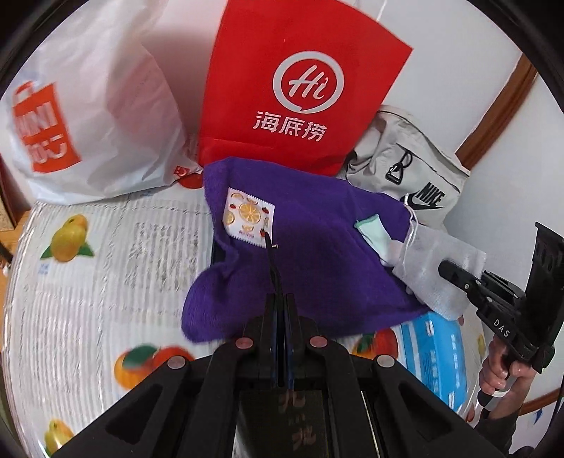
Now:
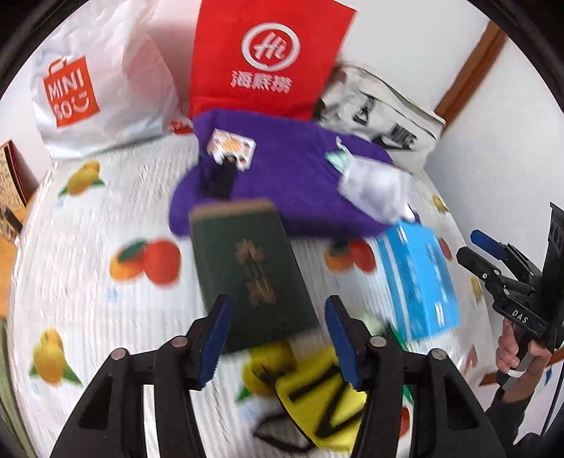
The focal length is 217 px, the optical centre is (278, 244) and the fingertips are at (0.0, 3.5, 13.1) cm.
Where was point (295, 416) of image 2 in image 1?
out of view
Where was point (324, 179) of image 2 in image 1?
[355, 256]
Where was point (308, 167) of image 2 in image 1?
[338, 240]
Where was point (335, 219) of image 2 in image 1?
[369, 314]
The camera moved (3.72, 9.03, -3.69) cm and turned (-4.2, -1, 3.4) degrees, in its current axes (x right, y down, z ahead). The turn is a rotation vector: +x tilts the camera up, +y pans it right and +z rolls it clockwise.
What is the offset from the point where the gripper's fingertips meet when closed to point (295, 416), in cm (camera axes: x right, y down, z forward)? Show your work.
Match in image 1: out of view, so can't triangulate
Depth by eye ≈ 14.2 cm
Right of the camera ≈ 1.5 cm
Down from the camera ≈ 14.6 cm
Offset = (right, down, depth) - fingertips = (1.5, 14.6, 14.2) - (0.0, 3.5, 13.1) = (1.5, 11.1, 1.1) cm
Would closing now pinch that exact spot? no
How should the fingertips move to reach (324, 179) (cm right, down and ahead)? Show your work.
Match in image 1: (355, 256)
Lens distortion: too large to triangulate
Depth by eye ≈ 31.9 cm
Right of the camera ≈ 7.2 cm
Down from the camera ≈ -10.1 cm
Offset = (right, down, depth) - fingertips = (7.2, -10.1, 31.9) - (0.0, 3.5, 13.1) = (7.2, -13.6, 18.8) cm
Would closing now pinch that exact spot? no
